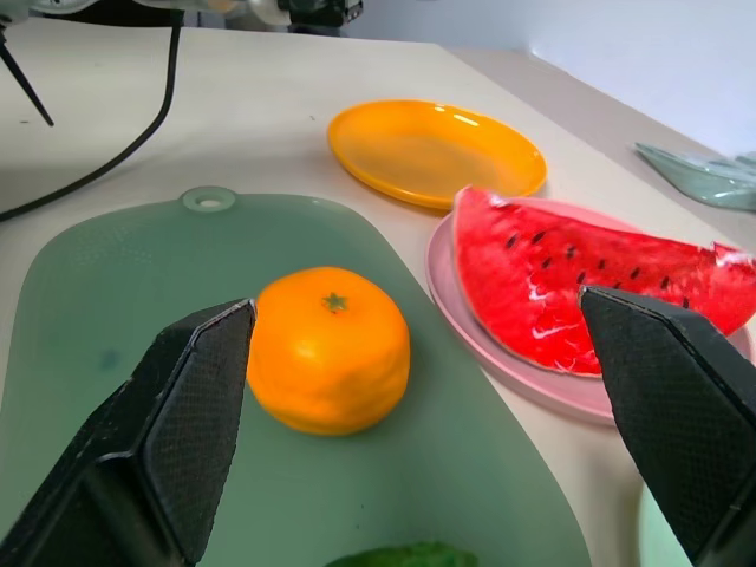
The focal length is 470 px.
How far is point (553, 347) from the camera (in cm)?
24.5
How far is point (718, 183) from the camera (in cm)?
47.9
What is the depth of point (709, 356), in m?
0.066
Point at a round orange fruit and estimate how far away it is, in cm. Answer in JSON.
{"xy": [331, 349], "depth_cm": 17.6}
